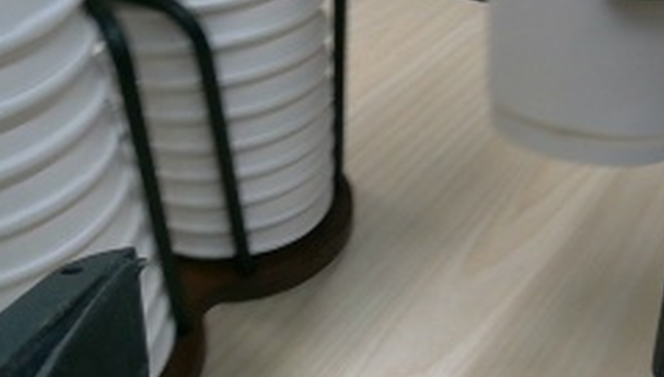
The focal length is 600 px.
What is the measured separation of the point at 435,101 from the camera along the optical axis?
0.37 meters

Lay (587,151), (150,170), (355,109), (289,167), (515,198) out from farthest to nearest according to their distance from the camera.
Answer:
(355,109) → (515,198) → (289,167) → (150,170) → (587,151)

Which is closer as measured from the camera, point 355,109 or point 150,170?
point 150,170

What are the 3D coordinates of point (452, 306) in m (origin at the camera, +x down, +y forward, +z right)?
(0.049, 0.244, 0.050)

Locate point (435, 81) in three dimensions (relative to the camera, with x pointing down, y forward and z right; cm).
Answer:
(-6.7, 38.7, 6.7)

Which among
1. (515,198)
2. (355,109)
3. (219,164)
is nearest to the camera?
(219,164)

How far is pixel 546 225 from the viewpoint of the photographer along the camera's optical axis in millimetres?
281

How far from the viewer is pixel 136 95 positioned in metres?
0.17

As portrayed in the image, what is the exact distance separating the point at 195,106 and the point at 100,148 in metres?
0.05

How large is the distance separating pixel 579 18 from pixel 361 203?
0.538 ft

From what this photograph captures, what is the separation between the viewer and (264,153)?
0.22 metres

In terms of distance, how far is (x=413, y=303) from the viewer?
246 millimetres

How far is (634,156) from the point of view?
162 millimetres

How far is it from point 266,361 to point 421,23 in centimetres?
31.1

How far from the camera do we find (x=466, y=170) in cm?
31.5

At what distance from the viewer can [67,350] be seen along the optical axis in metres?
0.07

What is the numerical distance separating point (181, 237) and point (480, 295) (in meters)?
0.12

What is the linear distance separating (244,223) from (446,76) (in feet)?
0.69

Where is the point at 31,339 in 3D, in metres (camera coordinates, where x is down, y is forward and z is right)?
(0.017, 0.069, -0.034)

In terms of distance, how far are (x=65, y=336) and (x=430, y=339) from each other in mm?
179

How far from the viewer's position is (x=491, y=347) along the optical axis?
0.23 meters

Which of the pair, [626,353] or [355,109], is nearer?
[626,353]

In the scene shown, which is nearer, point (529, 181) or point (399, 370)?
point (399, 370)
